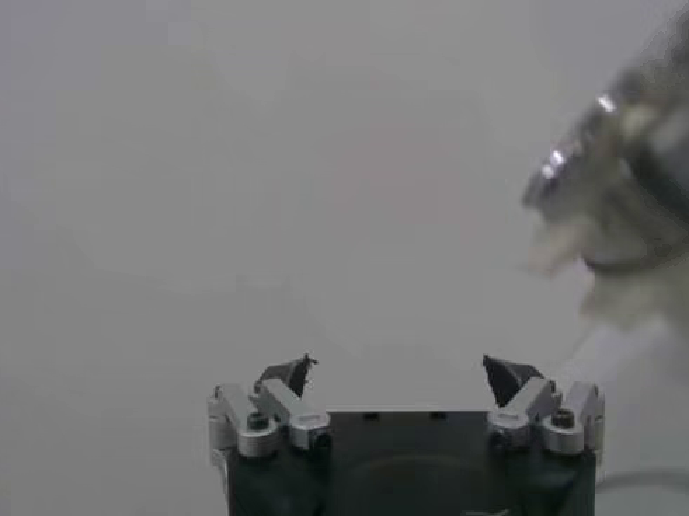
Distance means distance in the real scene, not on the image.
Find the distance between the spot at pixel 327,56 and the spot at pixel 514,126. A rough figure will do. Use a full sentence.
The estimated distance from the spot at pixel 514,126 to the spot at pixel 327,56 is 28 cm.
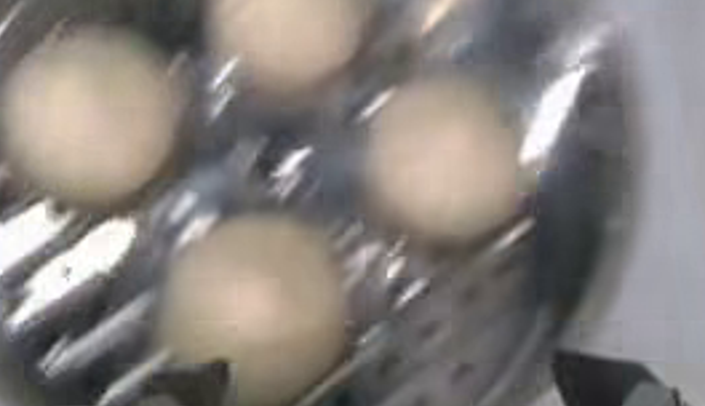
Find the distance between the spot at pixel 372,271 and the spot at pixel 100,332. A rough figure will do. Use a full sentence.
The estimated distance from the spot at pixel 100,332 to the spot at pixel 372,271 is 12 cm.
